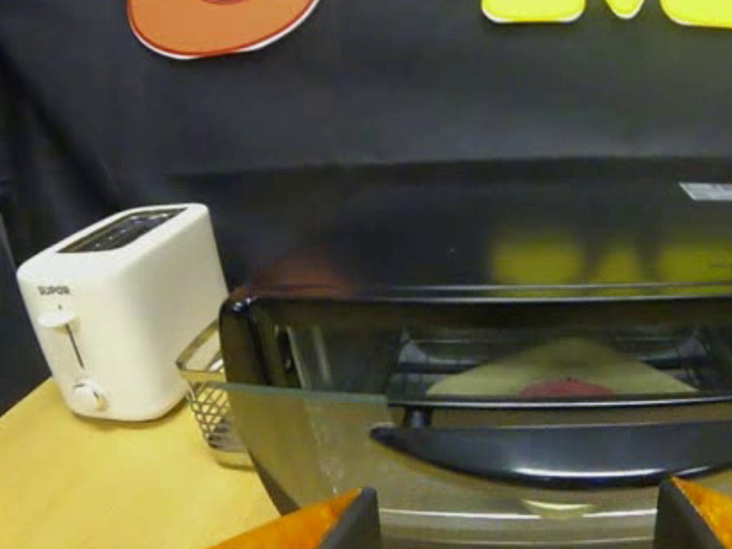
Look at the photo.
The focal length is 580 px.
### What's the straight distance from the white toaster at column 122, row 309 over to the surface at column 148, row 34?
43.1 cm

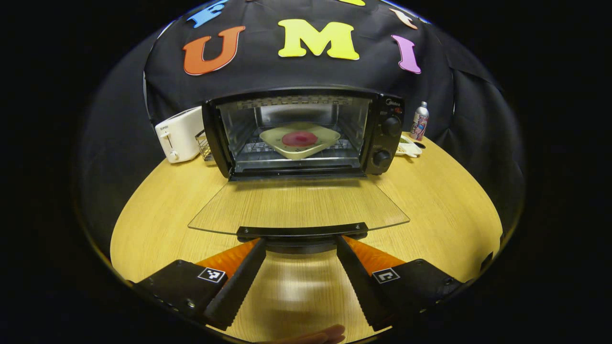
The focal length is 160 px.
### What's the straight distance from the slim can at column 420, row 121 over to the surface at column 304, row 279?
69.2 cm

